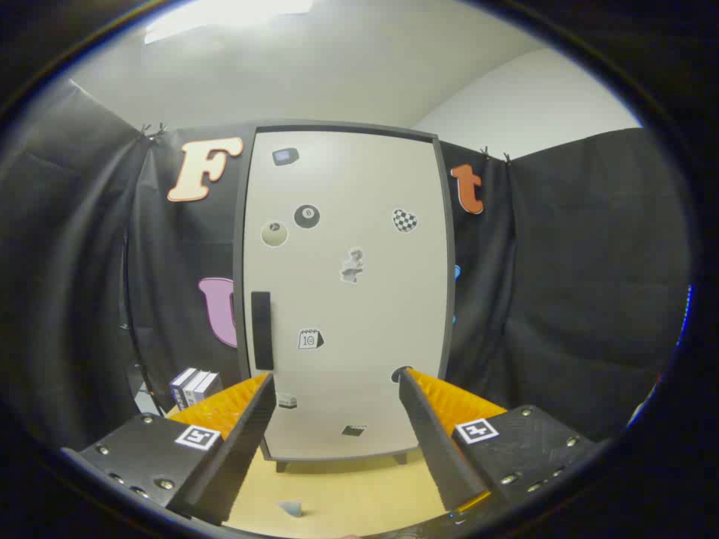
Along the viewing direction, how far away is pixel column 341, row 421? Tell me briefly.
0.406 m or so.
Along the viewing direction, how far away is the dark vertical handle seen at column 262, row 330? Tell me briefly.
0.373 m or so.
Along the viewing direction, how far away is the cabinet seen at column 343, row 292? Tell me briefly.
0.410 m or so.
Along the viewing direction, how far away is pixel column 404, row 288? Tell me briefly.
0.430 m or so.
